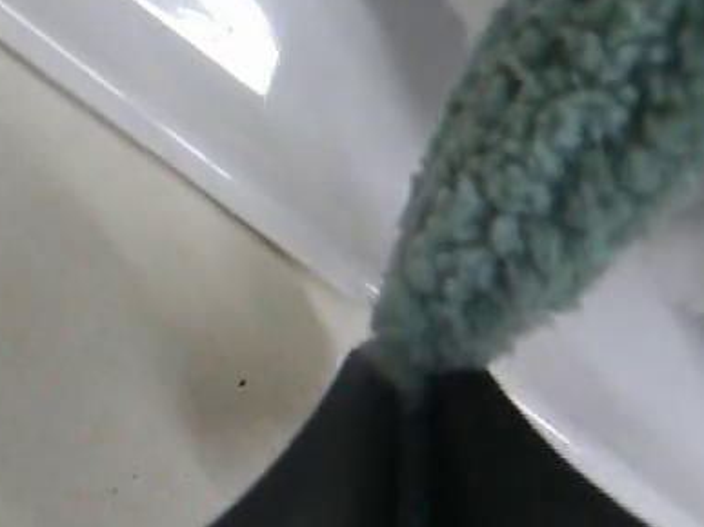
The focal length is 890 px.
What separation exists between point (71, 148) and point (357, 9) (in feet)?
0.202

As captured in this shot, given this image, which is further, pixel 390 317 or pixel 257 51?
pixel 257 51

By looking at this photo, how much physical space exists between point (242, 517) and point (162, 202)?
10.5 cm

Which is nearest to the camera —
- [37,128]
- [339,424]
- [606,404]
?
[339,424]

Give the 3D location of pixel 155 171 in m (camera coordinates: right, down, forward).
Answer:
(-0.037, -0.018, 0.172)

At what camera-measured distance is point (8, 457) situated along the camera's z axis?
17.2 cm

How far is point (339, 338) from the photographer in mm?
187

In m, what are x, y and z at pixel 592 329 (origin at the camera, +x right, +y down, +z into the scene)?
(0.055, 0.015, 0.204)

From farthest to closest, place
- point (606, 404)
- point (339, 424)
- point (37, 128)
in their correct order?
point (606, 404) → point (37, 128) → point (339, 424)

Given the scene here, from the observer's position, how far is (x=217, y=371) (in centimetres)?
18.1

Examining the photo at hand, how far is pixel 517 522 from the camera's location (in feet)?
0.243

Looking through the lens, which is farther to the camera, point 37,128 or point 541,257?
point 37,128

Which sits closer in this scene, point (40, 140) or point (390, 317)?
point (390, 317)

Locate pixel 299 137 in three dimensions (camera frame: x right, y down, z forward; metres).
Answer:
(-0.011, -0.025, 0.178)

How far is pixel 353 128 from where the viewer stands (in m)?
0.180

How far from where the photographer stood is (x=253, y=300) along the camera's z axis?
0.181m

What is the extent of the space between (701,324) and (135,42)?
0.469 ft

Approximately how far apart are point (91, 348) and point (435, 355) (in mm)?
89

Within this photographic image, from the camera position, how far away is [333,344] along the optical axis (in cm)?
18.7

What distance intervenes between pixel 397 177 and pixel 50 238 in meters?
0.068

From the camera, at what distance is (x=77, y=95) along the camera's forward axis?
165 mm

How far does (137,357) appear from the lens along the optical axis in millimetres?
175

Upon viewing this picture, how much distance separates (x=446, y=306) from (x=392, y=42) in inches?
3.59
